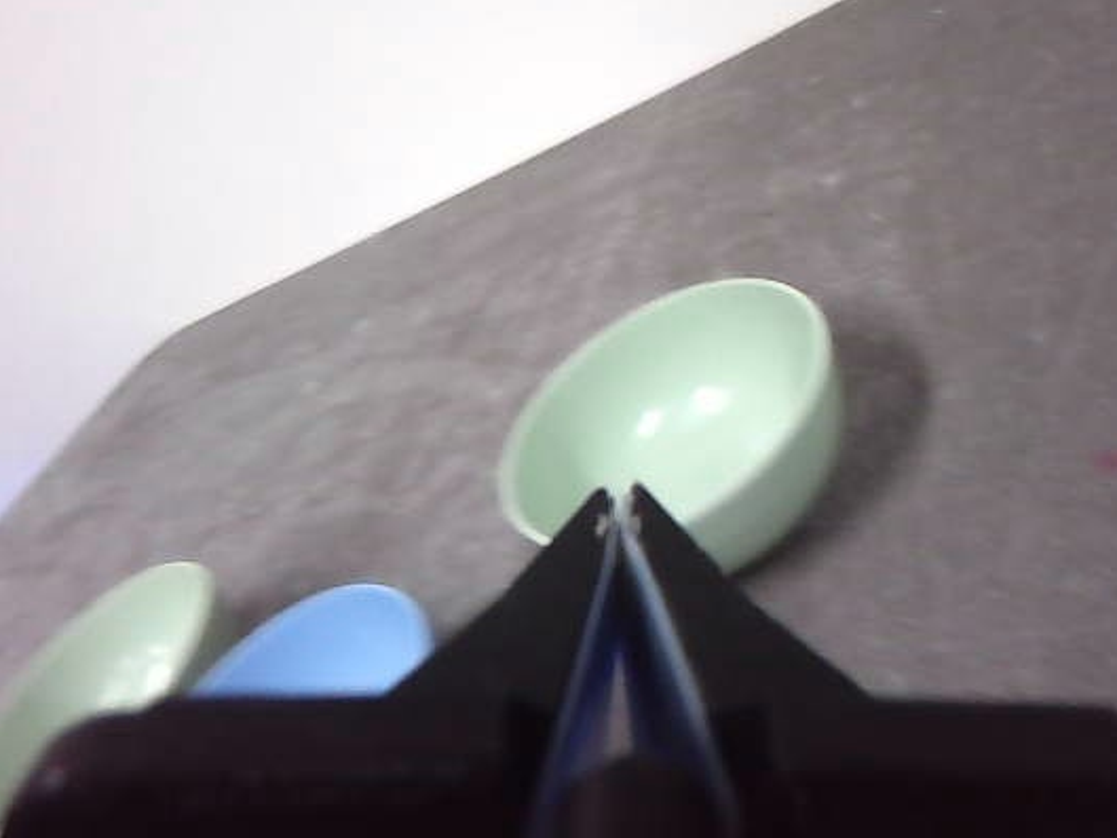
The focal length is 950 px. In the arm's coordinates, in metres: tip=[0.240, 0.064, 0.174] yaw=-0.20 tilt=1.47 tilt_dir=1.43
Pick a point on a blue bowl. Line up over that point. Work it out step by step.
Blue bowl: at (319, 642)
Spot straight below the gripper: below the picture
Gap right in the picture ≈ -0.199 m
Gap up in the picture ≈ 0.170 m
Picture right, in the arm's axes = (cos(yaw), sin(yaw)) = (cos(-0.20), sin(-0.20)) = (0.980, -0.199)
Picture up, in the arm's axes = (-sin(yaw), cos(yaw)) = (0.199, 0.980)
Move = gap right * picture right + gap up * picture up = -0.199 * (0.980, -0.199) + 0.170 * (0.199, 0.980) = (-0.161, 0.206) m
Target = tip + move = (0.240, 0.064) + (-0.161, 0.206) = (0.079, 0.270) m
Length of the move = sqrt((-0.161)^2 + 0.206^2) = 0.261 m
Lined up before the move (within 0.02 m)? 0.261 >= 0.02, so no
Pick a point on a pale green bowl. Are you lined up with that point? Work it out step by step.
Pale green bowl: at (680, 419)
Spot straight below the gripper: below the picture
Gap right in the picture ≈ -0.043 m
Gap up in the picture ≈ 0.239 m
Picture right, in the arm's axes = (cos(yaw), sin(yaw)) = (cos(-0.20), sin(-0.20)) = (0.980, -0.199)
Picture up, in the arm's axes = (-sin(yaw), cos(yaw)) = (0.199, 0.980)
Move = gap right * picture right + gap up * picture up = -0.043 * (0.980, -0.199) + 0.239 * (0.199, 0.980) = (0.005, 0.243) m
Target = tip + move = (0.240, 0.064) + (0.005, 0.243) = (0.245, 0.307) m
Length of the move = sqrt(0.005^2 + 0.243^2) = 0.243 m
Lined up (within 0.02 m)? 0.243 >= 0.02, so no
